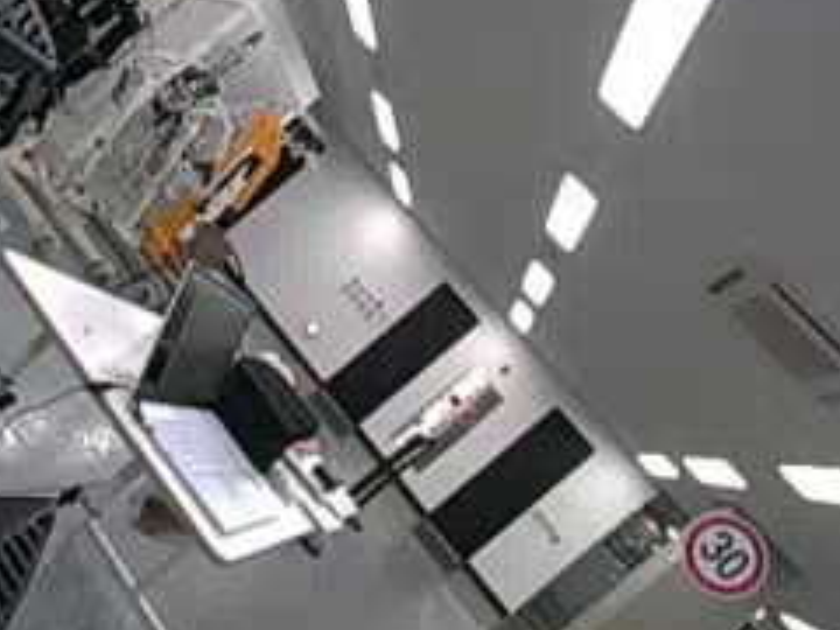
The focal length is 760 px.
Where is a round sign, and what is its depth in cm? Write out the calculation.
Location: (726, 554)
Edge pixels: (684, 554), (768, 554)
Size in pixels = 768 - 684 = 84 px
True size ≈ 48.0 cm
Depth = focal length * true size / size in pixels = 760 * 48.0 / 84 = 434.3 cm
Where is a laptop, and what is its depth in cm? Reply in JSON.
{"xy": [211, 309], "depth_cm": 129.7}
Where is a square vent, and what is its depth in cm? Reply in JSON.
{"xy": [810, 348], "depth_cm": 375.1}
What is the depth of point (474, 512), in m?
8.903
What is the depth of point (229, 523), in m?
1.108
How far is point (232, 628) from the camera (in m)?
2.777
